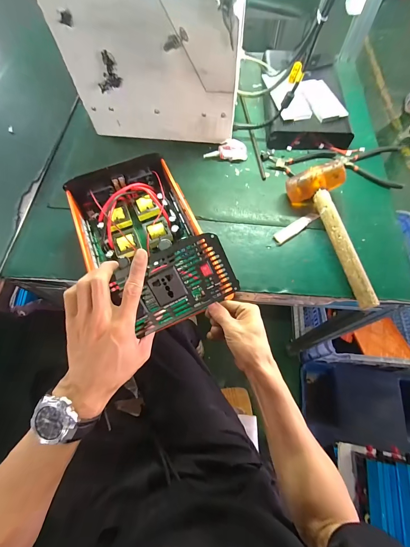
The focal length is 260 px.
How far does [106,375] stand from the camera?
0.29 metres

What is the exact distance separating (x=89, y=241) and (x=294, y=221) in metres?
0.39

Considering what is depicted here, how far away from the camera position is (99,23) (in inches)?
16.28

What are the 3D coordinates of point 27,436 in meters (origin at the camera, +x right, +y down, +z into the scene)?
(-0.203, 0.186, 0.292)

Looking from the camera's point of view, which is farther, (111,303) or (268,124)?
(268,124)

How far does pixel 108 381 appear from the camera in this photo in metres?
0.29

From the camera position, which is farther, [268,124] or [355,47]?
[355,47]

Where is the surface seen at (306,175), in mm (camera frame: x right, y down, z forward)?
(191, -185, 485)

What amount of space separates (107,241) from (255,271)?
0.27m

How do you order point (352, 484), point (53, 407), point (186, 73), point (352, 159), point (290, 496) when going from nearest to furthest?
point (53, 407)
point (290, 496)
point (186, 73)
point (352, 159)
point (352, 484)

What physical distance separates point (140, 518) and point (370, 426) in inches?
31.07

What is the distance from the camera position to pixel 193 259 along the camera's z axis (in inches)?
12.51

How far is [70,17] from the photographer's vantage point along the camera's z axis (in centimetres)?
40.7

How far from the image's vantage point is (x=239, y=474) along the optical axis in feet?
1.42

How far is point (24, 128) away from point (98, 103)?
0.849 feet

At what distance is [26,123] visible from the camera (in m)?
0.66

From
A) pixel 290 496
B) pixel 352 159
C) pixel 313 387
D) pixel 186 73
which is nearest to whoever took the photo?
pixel 290 496

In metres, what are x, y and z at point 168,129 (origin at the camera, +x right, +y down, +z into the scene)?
(-0.081, -0.321, 0.571)

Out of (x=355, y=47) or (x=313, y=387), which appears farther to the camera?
(x=313, y=387)

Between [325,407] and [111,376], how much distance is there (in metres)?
0.93

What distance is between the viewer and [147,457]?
0.46 metres

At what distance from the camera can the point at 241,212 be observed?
1.705 feet

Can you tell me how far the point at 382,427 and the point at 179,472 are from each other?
0.76 m
